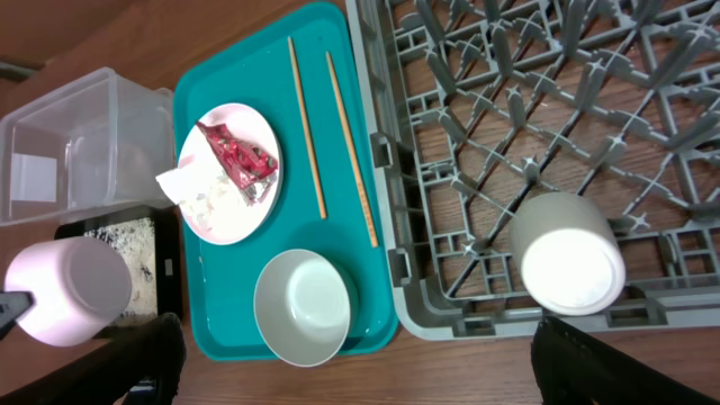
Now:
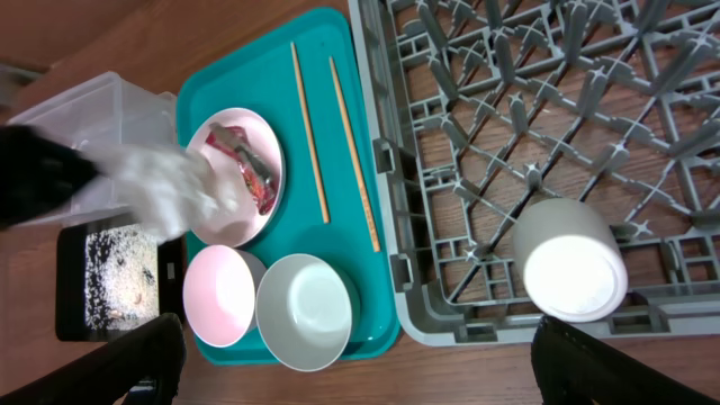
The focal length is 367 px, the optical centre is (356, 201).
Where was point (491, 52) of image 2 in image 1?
[488, 45]
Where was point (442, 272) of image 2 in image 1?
[440, 267]
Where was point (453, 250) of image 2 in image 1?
[452, 244]
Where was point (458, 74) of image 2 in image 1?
[456, 68]
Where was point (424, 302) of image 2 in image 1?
[422, 296]
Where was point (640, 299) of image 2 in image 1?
[638, 293]
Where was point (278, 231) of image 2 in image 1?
[275, 227]
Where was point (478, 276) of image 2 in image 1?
[476, 270]
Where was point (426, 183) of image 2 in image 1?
[424, 178]
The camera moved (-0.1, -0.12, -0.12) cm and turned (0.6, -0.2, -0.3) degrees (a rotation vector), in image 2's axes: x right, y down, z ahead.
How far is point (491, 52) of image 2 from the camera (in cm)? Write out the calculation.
Match in image 1: (488, 45)
Lens distortion: small
Corrected for the turn = (488, 45) rotated by (-0.6, 0.2, 0.3) degrees = (490, 50)
Shift in y = 50 - 52 = -2 px, too small to triangulate
Depth ≈ 34.7 cm
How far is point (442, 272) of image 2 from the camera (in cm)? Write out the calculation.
Match in image 1: (440, 267)
Lens distortion: small
Corrected for the turn = (440, 267) rotated by (-0.6, 0.2, 0.3) degrees = (441, 271)
Shift in x = 441 - 442 = -1 px, too small to triangulate
Depth ≈ 35.4 cm
